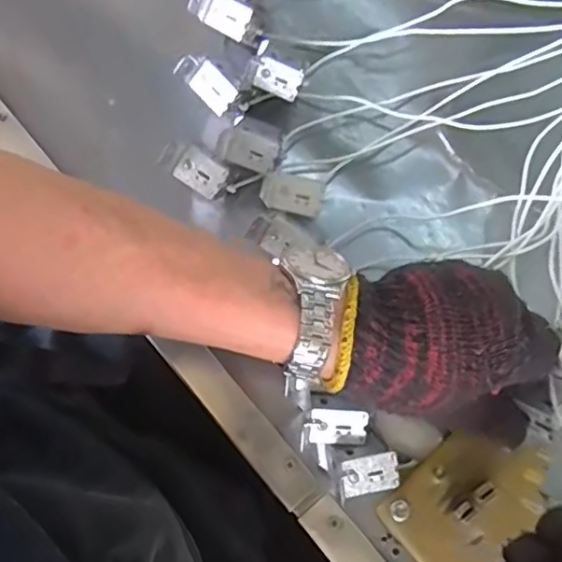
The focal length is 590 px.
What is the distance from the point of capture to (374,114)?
449mm

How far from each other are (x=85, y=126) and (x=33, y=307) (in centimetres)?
24.1

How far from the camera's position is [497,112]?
1.403ft

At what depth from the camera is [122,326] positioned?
282mm

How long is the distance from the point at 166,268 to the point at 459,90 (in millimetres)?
287

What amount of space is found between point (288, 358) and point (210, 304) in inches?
1.88

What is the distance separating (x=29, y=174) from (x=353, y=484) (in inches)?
9.08

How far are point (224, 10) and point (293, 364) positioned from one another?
266 millimetres

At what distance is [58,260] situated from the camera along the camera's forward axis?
25.2 cm

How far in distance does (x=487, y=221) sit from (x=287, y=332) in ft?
0.676

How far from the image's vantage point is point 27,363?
1.444 ft

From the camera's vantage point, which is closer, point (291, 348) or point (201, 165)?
point (291, 348)

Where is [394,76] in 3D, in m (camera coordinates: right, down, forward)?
(0.089, -0.161, 0.466)

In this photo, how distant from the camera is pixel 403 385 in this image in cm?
30.5

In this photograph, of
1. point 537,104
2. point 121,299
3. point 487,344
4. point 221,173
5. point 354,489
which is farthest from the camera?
point 537,104

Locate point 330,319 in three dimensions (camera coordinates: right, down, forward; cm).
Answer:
(2.4, 1.9, 29.4)

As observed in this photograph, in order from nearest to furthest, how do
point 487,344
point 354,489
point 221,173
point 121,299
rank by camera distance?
point 121,299, point 487,344, point 354,489, point 221,173

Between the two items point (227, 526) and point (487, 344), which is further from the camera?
point (227, 526)

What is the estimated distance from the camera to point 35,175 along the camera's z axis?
0.253m

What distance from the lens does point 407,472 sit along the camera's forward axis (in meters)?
0.378

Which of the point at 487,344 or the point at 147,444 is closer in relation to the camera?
the point at 487,344

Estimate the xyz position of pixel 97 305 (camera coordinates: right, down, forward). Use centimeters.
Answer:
(-8.2, 1.1, 26.5)

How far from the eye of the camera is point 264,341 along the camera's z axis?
0.293 m
